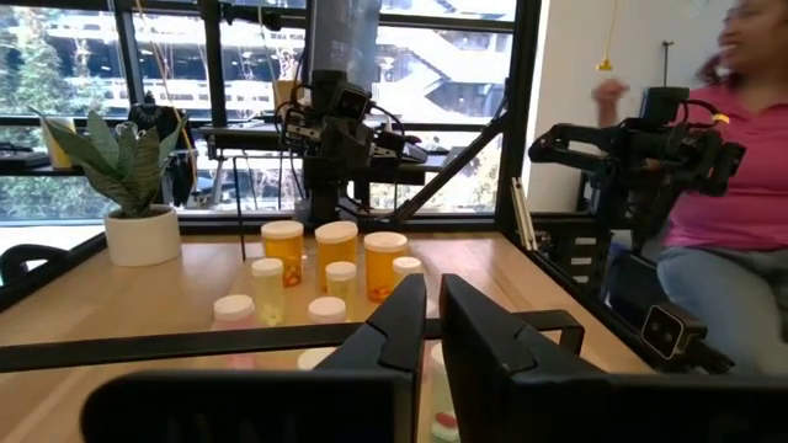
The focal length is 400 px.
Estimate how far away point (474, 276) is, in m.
0.59
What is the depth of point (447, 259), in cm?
66.2
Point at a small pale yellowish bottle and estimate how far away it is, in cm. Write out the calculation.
Position in the image: (269, 266)
Edge pixels: (253, 292), (283, 291)
Apparent size = sqrt((283 - 253)^2 + (292 - 291)^2) = 30 px
True size: about 2.6 cm
Depth = focal length * true size / apparent size = 400 * 2.6 / 30 = 34.7 cm
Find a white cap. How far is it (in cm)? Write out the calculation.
Position in the image: (326, 308)
Edge pixels: (309, 310), (345, 310)
Apparent size = 345 - 309 = 36 px
True size: about 2.5 cm
Depth = focal length * true size / apparent size = 400 * 2.5 / 36 = 27.8 cm
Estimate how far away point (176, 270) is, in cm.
58.0
